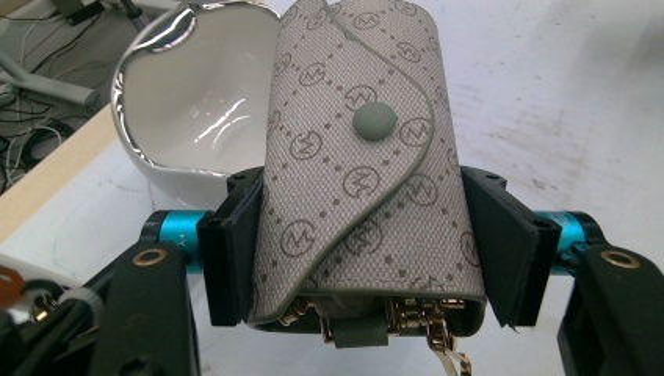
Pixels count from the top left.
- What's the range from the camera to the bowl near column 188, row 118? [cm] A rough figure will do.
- Approximately 25 cm
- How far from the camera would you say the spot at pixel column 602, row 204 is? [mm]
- Approximately 231 mm
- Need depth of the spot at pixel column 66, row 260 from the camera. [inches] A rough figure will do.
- Approximately 10 in
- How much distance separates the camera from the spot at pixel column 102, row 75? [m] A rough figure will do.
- Approximately 1.41 m
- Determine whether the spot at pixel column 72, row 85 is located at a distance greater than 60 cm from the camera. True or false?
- True
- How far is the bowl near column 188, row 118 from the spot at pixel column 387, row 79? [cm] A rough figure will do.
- Approximately 20 cm
